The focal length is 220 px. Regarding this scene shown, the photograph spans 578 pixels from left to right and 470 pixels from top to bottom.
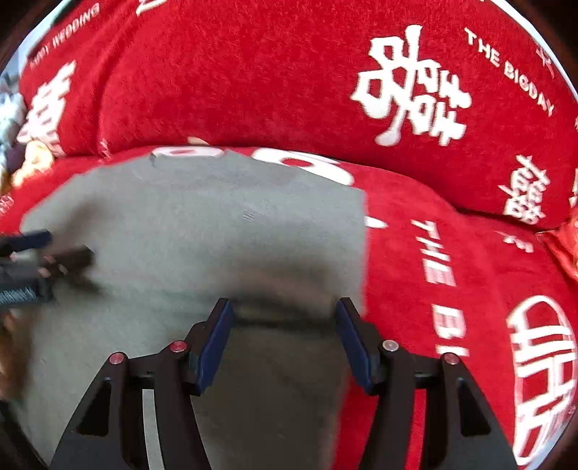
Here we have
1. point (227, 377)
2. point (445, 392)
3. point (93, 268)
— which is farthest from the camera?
point (93, 268)

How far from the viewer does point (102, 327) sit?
0.112m

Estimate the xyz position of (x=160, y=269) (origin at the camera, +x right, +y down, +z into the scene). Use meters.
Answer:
(-0.092, 0.017, 0.148)

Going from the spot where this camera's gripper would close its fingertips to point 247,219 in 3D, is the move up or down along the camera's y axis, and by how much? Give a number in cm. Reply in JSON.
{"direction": "up", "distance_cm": 5.9}

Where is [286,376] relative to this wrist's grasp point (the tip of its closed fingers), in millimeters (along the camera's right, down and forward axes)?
(0, 35, -22)

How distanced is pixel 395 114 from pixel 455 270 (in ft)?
0.703

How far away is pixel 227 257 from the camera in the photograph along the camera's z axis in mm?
159

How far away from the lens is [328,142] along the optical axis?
296mm

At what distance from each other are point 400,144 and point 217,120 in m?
0.275

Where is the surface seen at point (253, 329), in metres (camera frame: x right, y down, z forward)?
(-0.018, 0.049, 0.125)

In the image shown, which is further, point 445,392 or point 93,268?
point 93,268

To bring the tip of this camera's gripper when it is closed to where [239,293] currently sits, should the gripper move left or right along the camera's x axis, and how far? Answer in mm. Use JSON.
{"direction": "left", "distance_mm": 29}

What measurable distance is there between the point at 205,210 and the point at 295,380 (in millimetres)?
162

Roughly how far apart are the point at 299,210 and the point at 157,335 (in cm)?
15.3

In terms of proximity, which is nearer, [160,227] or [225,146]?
[160,227]

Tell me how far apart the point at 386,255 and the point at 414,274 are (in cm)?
3.3

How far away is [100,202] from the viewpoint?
0.205 meters

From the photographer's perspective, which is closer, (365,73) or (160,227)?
(160,227)

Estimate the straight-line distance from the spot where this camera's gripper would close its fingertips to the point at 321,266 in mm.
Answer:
42

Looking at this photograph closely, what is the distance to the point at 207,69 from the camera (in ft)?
0.743

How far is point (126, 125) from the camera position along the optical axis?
11.62 inches

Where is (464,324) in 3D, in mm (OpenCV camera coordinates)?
(162, 70, 140)

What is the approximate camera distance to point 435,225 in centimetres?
23.5

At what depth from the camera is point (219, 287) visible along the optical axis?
142 mm

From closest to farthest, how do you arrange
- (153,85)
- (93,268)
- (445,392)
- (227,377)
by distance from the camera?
(445,392) → (227,377) → (93,268) → (153,85)

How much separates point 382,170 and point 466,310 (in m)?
0.245

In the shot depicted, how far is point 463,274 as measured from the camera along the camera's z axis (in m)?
0.183
